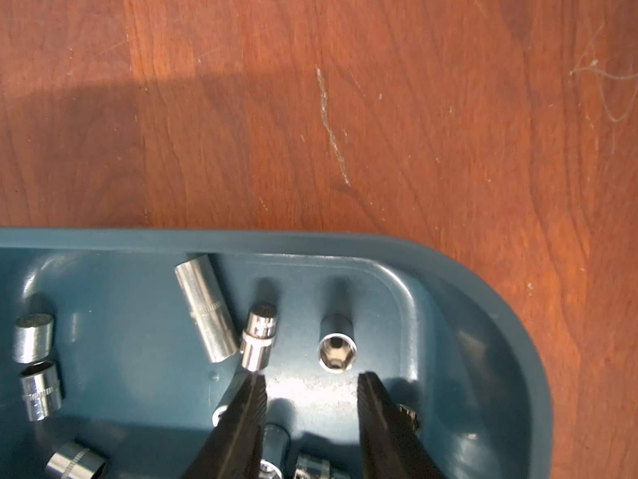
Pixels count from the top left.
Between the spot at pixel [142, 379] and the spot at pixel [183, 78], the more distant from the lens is the spot at pixel [142, 379].
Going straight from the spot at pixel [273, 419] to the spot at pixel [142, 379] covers 0.08 m.
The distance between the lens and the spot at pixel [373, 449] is 0.08 m.
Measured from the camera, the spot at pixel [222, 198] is 0.14 m away.
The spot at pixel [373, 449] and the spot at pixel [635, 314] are 0.14 m apart.
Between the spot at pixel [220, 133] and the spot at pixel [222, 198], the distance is 0.03 m.
